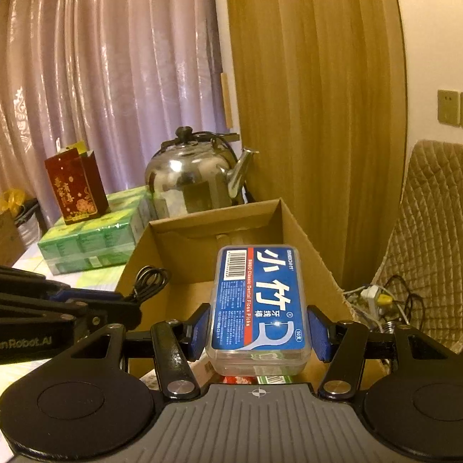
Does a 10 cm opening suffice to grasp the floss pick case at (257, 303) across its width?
Yes
